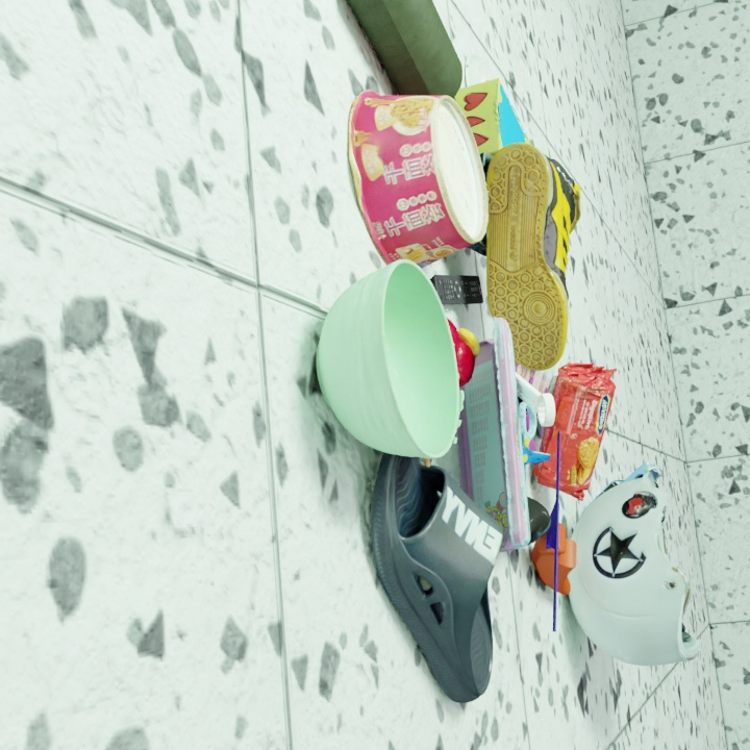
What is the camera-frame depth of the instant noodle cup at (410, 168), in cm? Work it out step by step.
Edge pixels: (422, 95), (422, 266)
Actual size across the view ≈ 16.1 cm
Size in pixels = 266 - 95 = 171 px
Focal length ≈ 960 px
Depth = focal length × actual size / size in pixels = 960 × 16.1 / 171 = 90.4 cm
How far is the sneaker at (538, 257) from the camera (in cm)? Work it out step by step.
Edge pixels: (532, 145), (528, 369)
Actual size across the view ≈ 24.6 cm
Size in pixels = √((532 - 528)² + (369 - 145)²) = 224 px
Depth = focal length × actual size / size in pixels = 960 × 24.6 / 224 = 105.4 cm
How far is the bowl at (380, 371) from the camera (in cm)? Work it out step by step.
Edge pixels: (400, 260), (400, 456)
Actual size across the view ≈ 14.9 cm
Size in pixels = 456 - 260 = 196 px
Depth = focal length × actual size / size in pixels = 960 × 14.9 / 196 = 73.0 cm
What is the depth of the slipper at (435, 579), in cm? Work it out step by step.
Edge pixels: (384, 455), (471, 701)
Actual size across the view ≈ 22.0 cm
Size in pixels = √((471 - 384)² + (701 - 455)²) = 261 px
Depth = focal length × actual size / size in pixels = 960 × 22.0 / 261 = 80.9 cm
